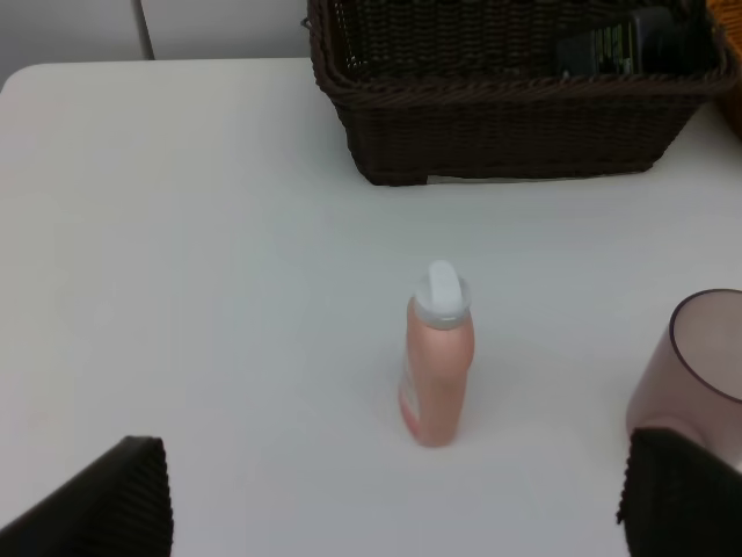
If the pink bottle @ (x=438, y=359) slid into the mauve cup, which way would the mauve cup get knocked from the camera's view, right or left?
right

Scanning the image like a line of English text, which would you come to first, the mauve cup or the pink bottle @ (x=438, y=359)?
the pink bottle

